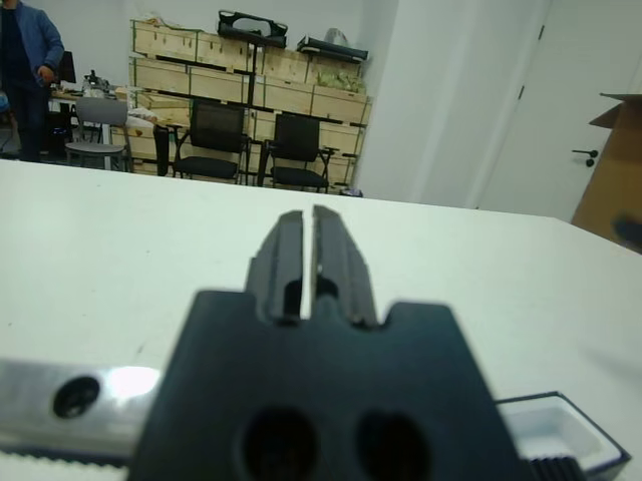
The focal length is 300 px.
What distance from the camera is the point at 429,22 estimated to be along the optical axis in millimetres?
2190

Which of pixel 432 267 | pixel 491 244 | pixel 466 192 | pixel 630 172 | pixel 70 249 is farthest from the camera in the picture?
pixel 466 192

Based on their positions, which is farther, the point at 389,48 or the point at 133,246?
the point at 389,48

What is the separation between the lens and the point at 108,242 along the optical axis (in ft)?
1.079

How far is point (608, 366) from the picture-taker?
0.247 metres

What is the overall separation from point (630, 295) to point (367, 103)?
2.420m

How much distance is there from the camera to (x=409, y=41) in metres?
2.232

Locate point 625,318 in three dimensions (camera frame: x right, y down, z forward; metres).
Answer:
(0.373, 0.089, 0.330)

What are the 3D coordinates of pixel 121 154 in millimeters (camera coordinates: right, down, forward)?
(-1256, -604, 2045)

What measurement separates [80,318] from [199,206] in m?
0.286

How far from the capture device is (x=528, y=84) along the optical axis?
2.245 m

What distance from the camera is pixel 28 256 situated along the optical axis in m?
0.281

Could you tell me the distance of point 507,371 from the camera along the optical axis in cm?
22.7

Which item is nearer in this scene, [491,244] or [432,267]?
[432,267]

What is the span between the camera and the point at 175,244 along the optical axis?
13.72 inches

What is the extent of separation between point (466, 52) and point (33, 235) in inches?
113.40

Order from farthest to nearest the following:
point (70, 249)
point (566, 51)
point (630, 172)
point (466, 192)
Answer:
1. point (466, 192)
2. point (566, 51)
3. point (630, 172)
4. point (70, 249)

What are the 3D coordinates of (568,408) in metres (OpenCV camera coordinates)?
(0.158, 0.100, 0.172)

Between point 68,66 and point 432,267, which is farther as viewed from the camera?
point 68,66

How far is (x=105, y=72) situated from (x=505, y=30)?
343.3 centimetres

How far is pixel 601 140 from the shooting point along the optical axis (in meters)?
1.722

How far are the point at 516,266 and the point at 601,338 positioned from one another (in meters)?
0.159

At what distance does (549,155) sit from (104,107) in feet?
10.393
